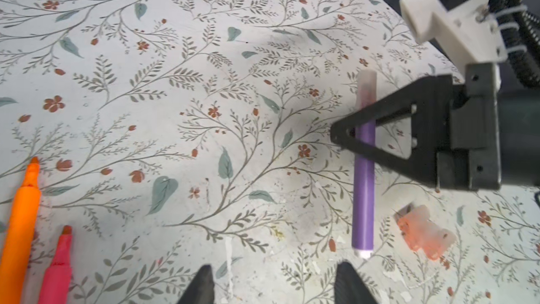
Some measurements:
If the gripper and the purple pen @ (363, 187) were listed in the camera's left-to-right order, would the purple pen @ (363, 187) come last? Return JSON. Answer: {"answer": "yes"}
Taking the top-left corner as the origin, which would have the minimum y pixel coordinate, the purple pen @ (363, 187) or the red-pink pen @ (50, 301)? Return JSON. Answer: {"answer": "the purple pen"}
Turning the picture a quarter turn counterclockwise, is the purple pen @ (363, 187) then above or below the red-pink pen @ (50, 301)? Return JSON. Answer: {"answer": "above"}
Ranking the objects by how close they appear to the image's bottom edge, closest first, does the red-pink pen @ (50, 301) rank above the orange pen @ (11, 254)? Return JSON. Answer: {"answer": "yes"}
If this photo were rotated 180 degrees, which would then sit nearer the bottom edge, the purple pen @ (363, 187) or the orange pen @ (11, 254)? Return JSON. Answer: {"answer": "the purple pen"}
